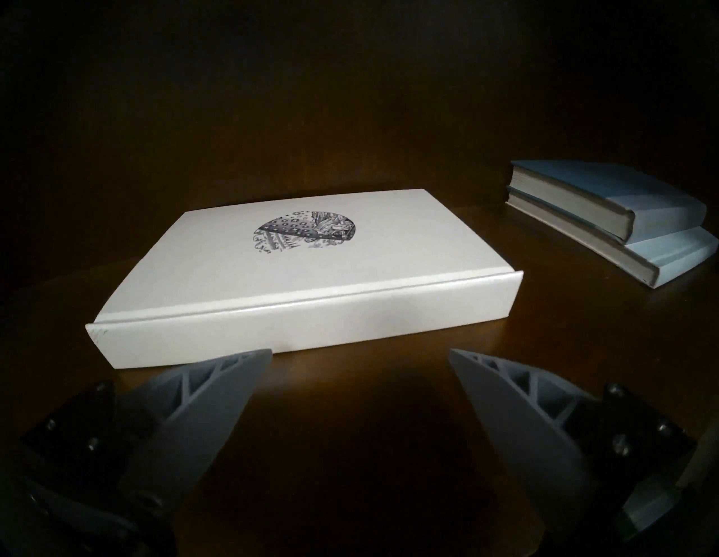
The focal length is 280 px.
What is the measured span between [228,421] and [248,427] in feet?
0.116

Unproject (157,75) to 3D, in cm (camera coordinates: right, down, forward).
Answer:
(-16.6, -16.9, 17.9)

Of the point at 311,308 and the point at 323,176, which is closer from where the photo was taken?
the point at 311,308

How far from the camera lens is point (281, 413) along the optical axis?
0.116m

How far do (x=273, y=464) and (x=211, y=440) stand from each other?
0.037 m

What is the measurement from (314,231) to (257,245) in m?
0.040

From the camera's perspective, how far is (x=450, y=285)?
135 mm

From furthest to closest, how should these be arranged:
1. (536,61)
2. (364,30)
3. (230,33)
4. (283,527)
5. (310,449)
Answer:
(536,61)
(364,30)
(230,33)
(310,449)
(283,527)

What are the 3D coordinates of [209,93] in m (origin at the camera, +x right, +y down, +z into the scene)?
(-0.125, -0.156, 0.200)

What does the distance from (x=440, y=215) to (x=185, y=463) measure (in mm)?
209

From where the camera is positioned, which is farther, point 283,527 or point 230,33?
point 230,33

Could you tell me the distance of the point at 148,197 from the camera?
230 mm

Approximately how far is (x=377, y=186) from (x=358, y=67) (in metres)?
0.111

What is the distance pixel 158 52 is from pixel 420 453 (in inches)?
12.68

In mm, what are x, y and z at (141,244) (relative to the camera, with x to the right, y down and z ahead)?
(-220, -36, 250)

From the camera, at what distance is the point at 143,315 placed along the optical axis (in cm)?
12.2

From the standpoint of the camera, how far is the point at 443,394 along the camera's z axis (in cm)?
12.0

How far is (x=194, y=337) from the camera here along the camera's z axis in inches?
5.17

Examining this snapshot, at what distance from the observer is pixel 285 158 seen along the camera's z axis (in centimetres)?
24.6

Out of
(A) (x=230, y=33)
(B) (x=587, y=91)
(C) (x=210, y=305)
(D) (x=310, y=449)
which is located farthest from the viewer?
(B) (x=587, y=91)

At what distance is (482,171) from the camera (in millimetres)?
301

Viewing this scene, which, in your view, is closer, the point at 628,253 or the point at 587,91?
the point at 628,253

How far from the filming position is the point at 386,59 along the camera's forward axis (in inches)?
8.62
